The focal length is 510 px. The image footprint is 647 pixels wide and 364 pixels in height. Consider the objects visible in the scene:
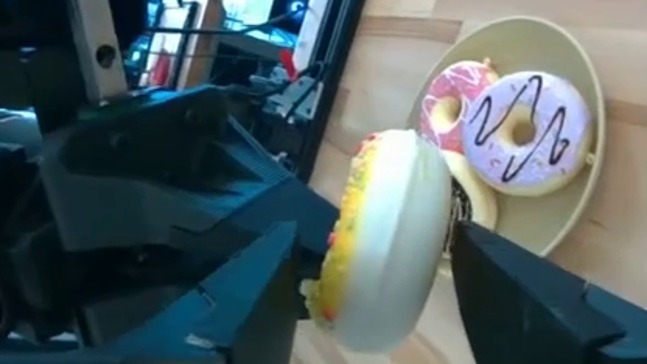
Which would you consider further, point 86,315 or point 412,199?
point 86,315

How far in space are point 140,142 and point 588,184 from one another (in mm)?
256

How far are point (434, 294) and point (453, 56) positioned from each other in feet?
0.656

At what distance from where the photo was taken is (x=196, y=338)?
61 millimetres

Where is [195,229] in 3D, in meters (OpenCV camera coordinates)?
(-0.031, 0.011, 0.125)

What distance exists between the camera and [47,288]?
14.2 cm

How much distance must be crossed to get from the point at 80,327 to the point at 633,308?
138 mm

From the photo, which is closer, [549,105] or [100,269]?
[100,269]

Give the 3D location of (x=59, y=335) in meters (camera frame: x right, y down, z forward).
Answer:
(-0.077, 0.045, 0.152)

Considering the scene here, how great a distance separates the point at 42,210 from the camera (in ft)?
0.463

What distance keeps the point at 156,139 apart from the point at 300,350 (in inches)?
20.32

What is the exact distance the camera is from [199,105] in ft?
0.486

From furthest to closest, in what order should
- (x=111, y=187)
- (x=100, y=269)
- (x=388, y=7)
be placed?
(x=388, y=7) > (x=100, y=269) > (x=111, y=187)

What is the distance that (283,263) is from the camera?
86 millimetres

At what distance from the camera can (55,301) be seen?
5.66 inches

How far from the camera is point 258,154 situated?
14.6 centimetres

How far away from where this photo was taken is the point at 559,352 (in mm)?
67

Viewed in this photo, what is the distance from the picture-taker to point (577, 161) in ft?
0.985

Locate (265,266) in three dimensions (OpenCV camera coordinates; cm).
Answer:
(-0.9, 1.4, 8.3)

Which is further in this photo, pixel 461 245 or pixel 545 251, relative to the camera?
pixel 545 251

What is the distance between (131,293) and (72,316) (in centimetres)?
2.2

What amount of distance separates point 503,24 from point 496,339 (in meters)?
0.339

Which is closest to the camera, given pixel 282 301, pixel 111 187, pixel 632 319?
pixel 632 319
